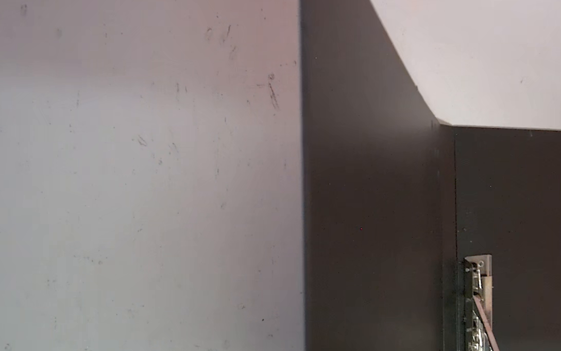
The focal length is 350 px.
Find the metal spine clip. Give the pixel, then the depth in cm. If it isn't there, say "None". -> (480, 323), 26.3 cm
